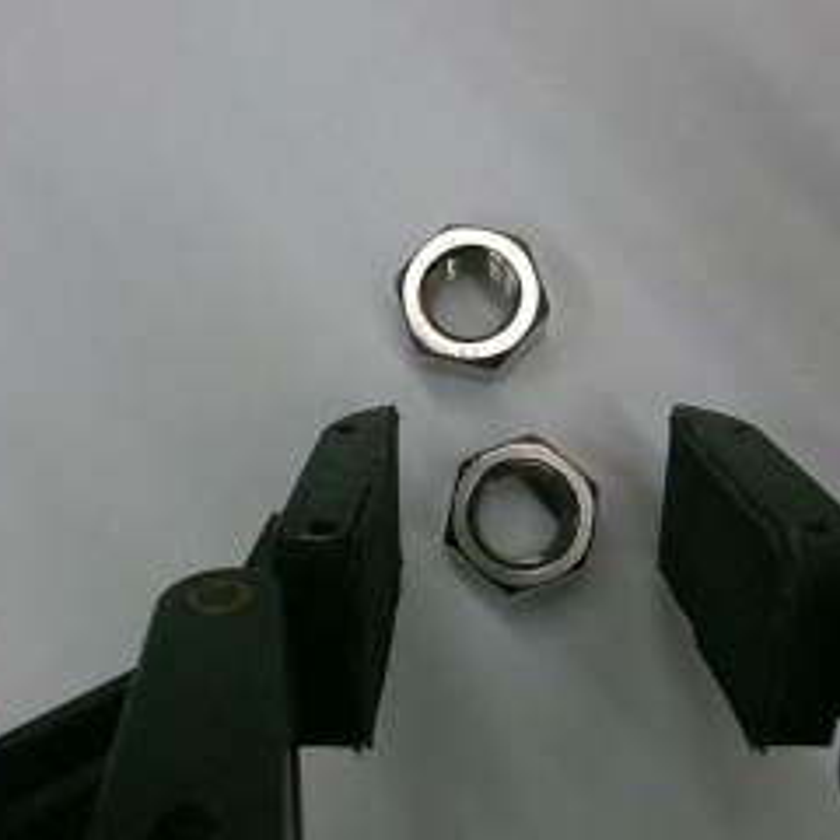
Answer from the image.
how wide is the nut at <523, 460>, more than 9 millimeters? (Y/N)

Y

